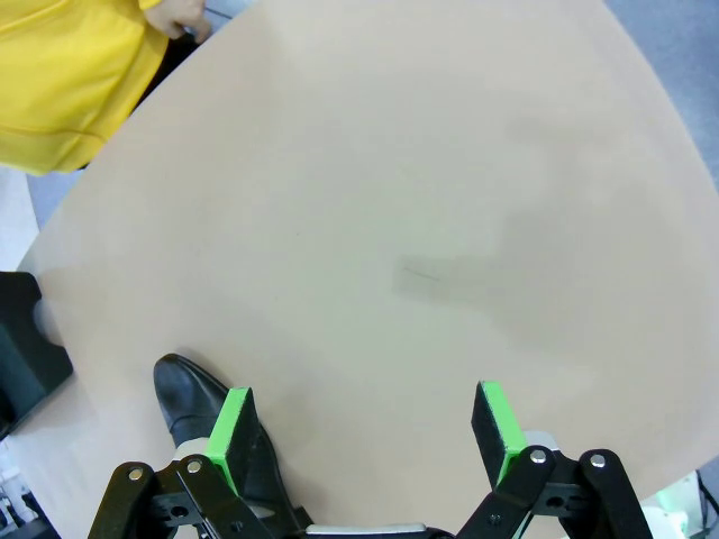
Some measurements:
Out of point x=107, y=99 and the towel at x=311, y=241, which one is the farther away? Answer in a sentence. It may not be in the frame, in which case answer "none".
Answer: none
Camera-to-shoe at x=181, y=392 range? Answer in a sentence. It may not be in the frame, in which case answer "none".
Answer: The depth at the shoe at x=181, y=392 is 35.5 centimetres.
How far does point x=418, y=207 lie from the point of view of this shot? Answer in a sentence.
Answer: Seen from the camera, point x=418, y=207 lies at a depth of 30.7 centimetres.
